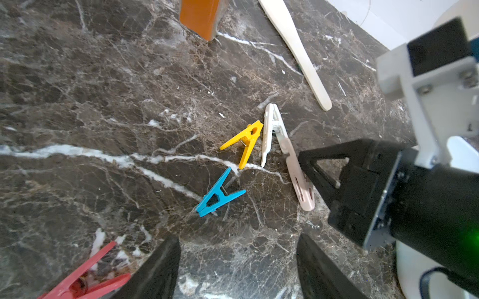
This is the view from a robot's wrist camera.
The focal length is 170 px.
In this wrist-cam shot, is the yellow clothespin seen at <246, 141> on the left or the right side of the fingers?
Right
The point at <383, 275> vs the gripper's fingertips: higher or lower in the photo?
Lower
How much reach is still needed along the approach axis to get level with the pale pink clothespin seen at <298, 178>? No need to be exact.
Roughly 10 centimetres
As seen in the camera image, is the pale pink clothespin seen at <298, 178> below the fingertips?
No
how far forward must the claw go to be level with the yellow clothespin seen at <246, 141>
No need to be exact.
Roughly 11 centimetres
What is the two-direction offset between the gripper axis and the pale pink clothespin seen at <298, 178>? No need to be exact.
Right: 7 centimetres, down: 3 centimetres
